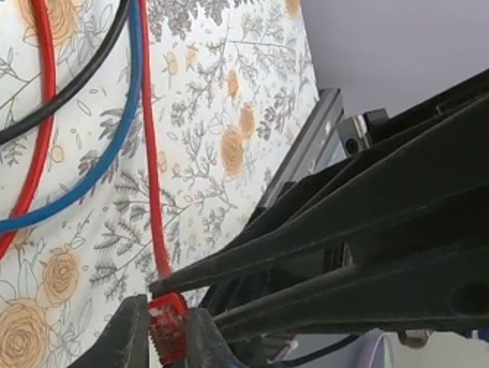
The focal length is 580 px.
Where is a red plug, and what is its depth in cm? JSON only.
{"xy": [166, 308], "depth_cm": 15.2}
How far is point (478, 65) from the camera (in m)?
0.621
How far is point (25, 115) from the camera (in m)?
0.283
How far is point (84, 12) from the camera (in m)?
0.318
